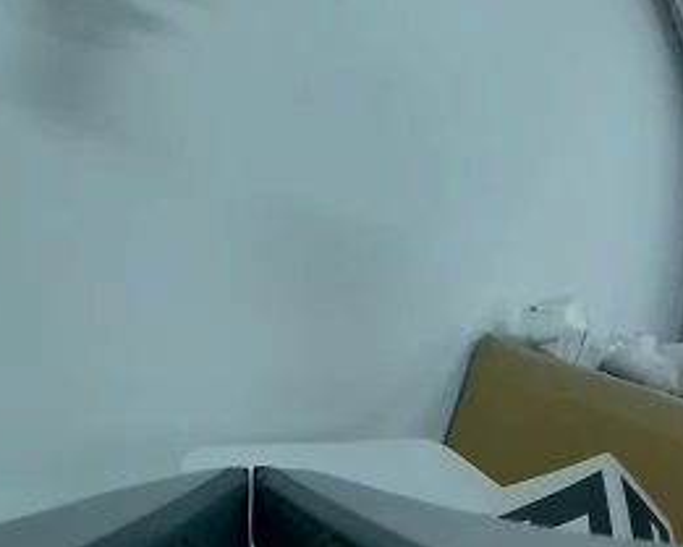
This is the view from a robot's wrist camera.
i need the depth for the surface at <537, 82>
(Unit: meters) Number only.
0.858
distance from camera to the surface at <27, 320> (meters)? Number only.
0.335
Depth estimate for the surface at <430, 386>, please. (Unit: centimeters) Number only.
76.5
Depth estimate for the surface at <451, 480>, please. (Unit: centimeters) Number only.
48.3
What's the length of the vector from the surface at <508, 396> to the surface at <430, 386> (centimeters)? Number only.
15.7
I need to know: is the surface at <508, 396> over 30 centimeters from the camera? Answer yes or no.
yes
